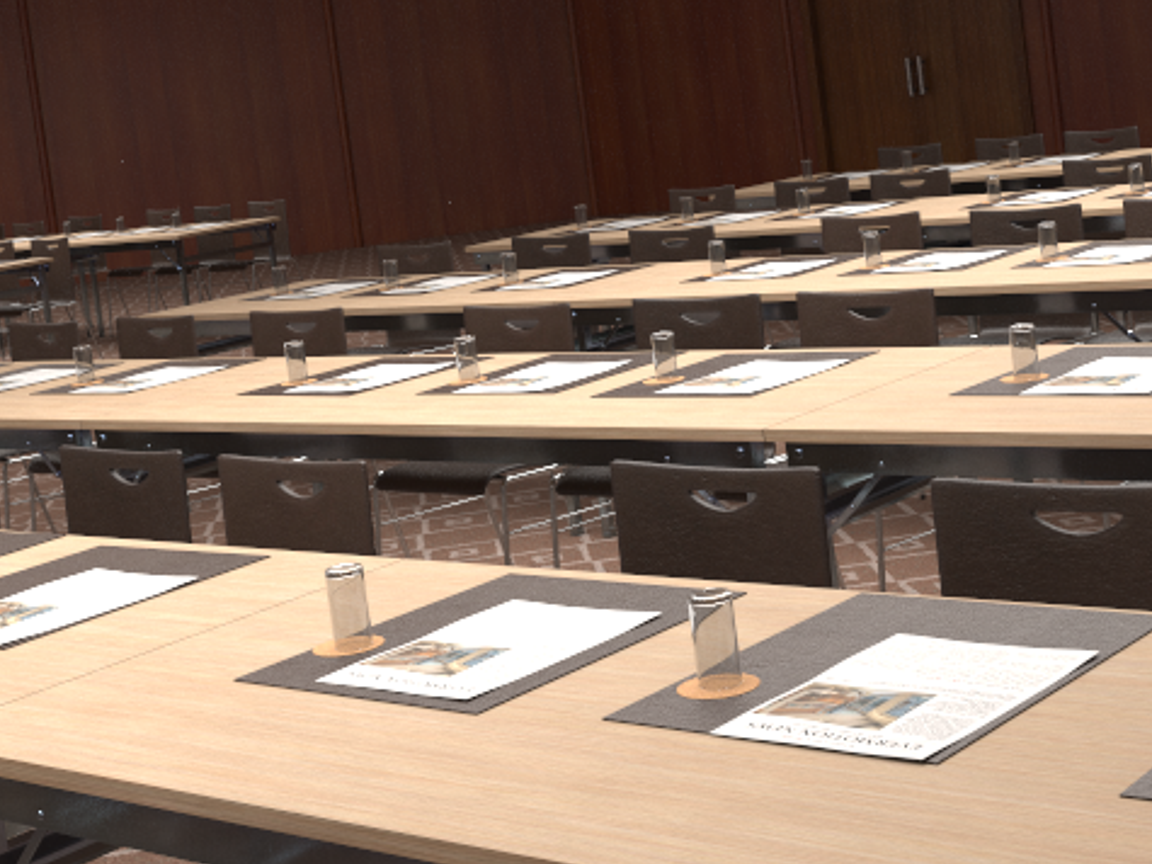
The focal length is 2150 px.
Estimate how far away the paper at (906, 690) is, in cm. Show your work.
Opposite edges: (716, 731), (1096, 653)
Physical span ≈ 45.2 cm
Span in the image = sqrt((1096 - 716)^2 + (731 - 653)^2) = 388 px
Depth = focal length * physical span / span in the image = 2150 * 45.2 / 388 = 250.5 cm
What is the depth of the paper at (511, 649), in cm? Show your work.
Opposite edges: (320, 678), (660, 613)
Physical span ≈ 47.3 cm
Span in the image = sqrt((660 - 320)^2 + (678 - 613)^2) = 346 px
Depth = focal length * physical span / span in the image = 2150 * 47.3 / 346 = 293.9 cm
